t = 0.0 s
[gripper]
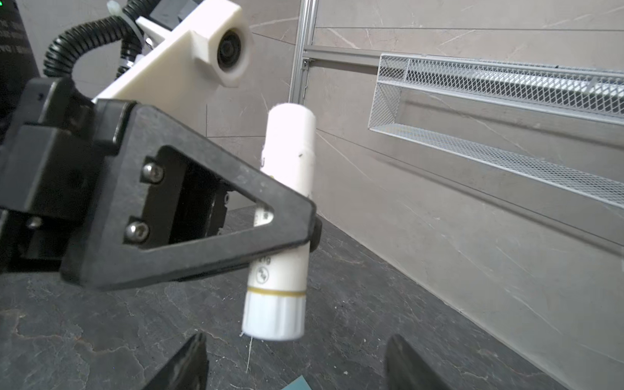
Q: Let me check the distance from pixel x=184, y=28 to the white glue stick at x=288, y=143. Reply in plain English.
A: My estimate is 7.8 cm.
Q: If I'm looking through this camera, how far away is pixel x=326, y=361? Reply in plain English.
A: It's 38.6 cm away.
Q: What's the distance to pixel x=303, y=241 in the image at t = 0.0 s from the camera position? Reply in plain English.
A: I'd say 9.4 cm.
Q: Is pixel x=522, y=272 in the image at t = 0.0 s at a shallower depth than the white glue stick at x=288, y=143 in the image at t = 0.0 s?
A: No
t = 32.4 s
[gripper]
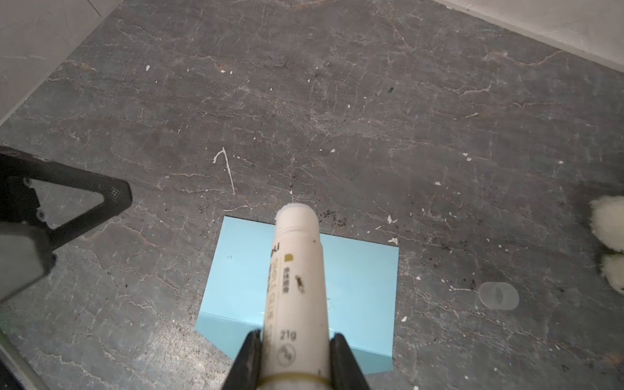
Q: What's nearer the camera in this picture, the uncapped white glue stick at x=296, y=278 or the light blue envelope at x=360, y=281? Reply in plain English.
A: The uncapped white glue stick.
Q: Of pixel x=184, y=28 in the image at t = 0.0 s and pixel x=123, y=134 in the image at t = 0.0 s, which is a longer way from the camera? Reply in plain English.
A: Probably pixel x=184, y=28 in the image at t = 0.0 s.
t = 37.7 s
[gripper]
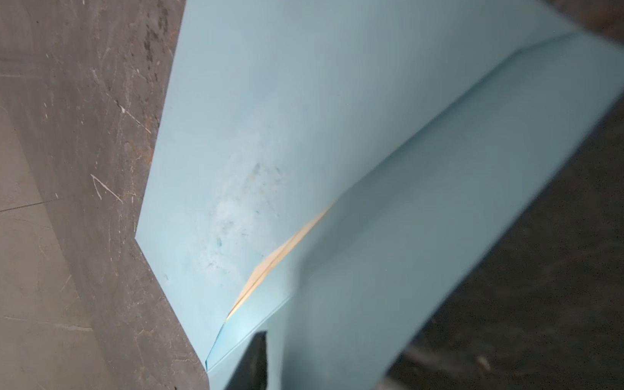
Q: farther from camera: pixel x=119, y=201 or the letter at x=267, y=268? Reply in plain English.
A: Pixel x=119, y=201, by depth.
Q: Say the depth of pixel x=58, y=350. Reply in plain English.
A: 46.5 cm, roughly.
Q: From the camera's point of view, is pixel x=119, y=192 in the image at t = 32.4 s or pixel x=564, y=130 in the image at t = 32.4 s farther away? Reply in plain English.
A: Pixel x=564, y=130 in the image at t = 32.4 s, I'd say.
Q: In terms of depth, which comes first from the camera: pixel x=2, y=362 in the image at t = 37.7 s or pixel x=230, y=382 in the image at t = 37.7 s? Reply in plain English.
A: Should be pixel x=230, y=382 in the image at t = 37.7 s.
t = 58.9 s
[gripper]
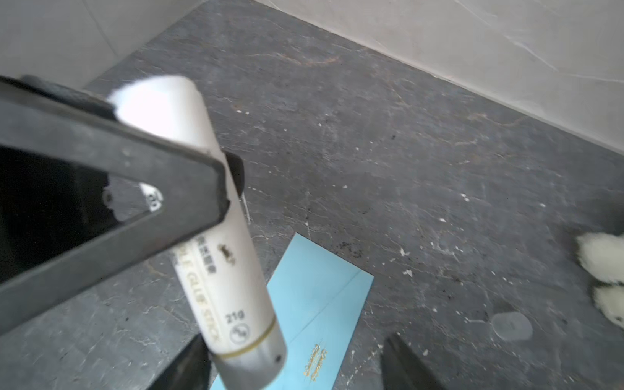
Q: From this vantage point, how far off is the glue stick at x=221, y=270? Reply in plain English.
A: Depth: 7.3 cm.
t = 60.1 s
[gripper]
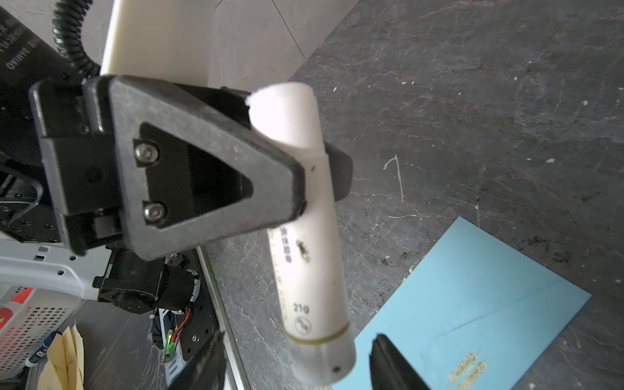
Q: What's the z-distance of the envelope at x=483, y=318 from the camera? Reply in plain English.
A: The envelope at x=483, y=318 sits about 24.1 cm away.
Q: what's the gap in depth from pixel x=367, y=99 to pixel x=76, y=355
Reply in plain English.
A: The gap is 7.3 cm.
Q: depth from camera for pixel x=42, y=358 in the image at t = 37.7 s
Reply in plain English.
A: Depth: 44.7 cm.
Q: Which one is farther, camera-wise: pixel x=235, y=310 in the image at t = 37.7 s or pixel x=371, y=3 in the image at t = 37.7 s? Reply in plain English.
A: Pixel x=235, y=310 in the image at t = 37.7 s, it's more distant.
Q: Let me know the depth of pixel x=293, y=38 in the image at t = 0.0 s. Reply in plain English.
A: Around 76.1 cm.
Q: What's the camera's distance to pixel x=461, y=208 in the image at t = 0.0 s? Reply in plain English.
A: It's 54.4 cm away.
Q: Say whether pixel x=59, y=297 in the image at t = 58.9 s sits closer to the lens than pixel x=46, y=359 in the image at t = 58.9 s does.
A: Yes
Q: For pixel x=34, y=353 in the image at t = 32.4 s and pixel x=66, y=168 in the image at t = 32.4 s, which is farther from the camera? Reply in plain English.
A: I think pixel x=34, y=353 in the image at t = 32.4 s.
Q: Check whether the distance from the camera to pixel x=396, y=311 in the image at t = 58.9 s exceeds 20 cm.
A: Yes
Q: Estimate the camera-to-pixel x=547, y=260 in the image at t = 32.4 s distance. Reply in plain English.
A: Maybe 30.2 cm.
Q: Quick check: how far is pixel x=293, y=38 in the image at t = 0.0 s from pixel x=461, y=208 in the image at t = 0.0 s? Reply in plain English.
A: The distance is about 62.4 cm.
